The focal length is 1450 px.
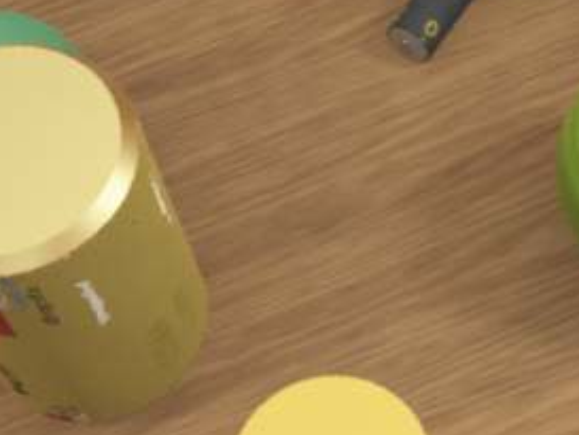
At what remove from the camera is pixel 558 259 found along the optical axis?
1.585 feet

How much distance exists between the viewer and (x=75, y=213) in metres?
0.39

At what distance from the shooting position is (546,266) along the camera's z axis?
483 millimetres

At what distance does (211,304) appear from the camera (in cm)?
49.2

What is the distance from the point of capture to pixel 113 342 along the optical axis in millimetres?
431

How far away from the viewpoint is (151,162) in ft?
1.36

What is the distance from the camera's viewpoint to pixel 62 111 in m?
0.40
